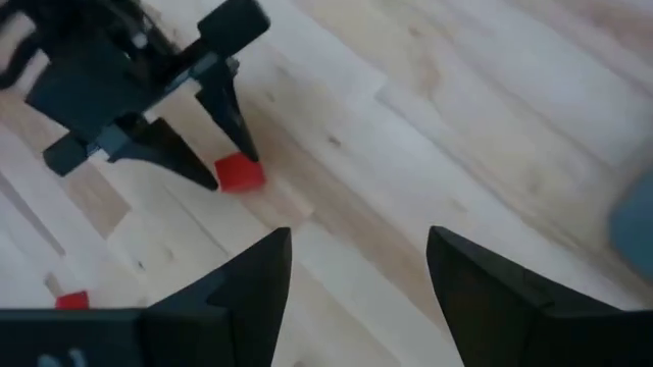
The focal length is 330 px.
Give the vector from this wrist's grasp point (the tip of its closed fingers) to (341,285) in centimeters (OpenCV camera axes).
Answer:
(-0.1, 6.9, 18.2)

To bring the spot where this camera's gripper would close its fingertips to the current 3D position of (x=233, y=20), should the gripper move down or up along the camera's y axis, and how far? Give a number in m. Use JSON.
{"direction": "up", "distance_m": 0.120}

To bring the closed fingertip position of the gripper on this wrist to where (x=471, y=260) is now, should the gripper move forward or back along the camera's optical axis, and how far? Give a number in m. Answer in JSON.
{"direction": "back", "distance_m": 0.029}

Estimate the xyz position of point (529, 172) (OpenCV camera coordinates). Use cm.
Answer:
(16.0, -1.0, 26.5)

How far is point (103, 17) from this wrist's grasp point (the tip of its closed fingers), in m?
0.179

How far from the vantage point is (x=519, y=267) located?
77 mm

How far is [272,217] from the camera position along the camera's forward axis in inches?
12.18

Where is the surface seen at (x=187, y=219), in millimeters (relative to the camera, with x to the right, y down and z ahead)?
(-141, 34, 328)

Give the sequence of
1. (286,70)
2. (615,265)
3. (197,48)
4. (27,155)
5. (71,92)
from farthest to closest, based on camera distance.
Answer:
(27,155), (286,70), (615,265), (197,48), (71,92)

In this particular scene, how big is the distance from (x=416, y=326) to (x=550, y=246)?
12.4 cm

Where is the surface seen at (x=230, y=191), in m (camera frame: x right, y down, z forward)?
(-0.089, 0.005, 0.296)

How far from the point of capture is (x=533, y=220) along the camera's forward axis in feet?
0.861

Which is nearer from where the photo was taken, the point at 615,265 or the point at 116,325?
the point at 116,325

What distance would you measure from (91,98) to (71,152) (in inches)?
2.76

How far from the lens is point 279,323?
9.1 cm

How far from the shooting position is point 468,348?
82 mm

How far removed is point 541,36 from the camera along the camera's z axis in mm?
270

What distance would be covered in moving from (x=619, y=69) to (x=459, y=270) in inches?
11.07

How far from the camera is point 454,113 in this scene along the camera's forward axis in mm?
281

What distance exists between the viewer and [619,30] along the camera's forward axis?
258mm

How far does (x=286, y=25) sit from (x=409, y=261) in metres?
0.247

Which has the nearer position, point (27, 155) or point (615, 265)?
point (615, 265)

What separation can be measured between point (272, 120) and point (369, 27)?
12.4 centimetres

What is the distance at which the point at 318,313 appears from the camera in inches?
11.58

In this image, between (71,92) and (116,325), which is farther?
(71,92)

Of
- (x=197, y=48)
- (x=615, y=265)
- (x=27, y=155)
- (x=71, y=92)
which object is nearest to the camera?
(x=71, y=92)

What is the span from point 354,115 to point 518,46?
14.7 centimetres
